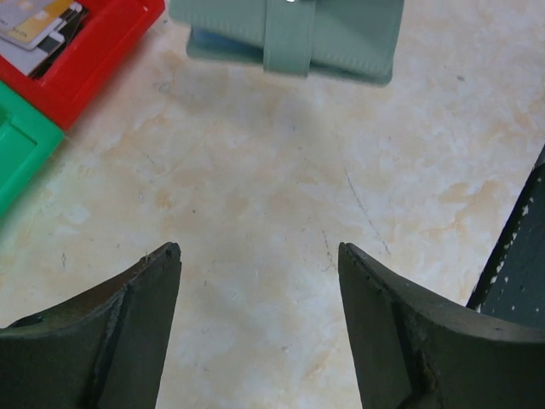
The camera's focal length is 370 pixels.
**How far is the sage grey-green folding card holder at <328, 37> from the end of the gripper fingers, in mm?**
Approximately 96 millimetres.

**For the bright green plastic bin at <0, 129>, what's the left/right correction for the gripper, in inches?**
5.7 inches to the left.

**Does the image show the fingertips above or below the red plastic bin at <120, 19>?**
Below.

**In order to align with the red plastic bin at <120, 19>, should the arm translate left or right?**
Left.

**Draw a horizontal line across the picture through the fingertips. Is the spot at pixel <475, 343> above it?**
No.

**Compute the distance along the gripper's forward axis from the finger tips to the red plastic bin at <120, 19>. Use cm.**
Approximately 16.9 centimetres.

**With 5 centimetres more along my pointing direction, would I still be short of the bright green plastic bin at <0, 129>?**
Yes.

